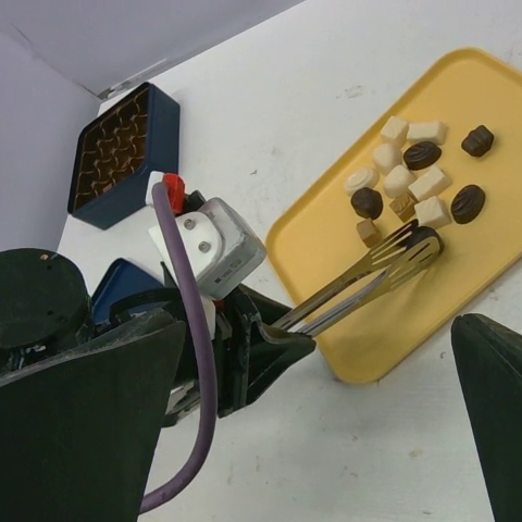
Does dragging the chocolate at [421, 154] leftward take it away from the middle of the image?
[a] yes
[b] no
b
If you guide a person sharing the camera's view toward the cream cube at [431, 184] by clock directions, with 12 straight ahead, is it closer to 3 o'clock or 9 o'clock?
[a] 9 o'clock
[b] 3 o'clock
b
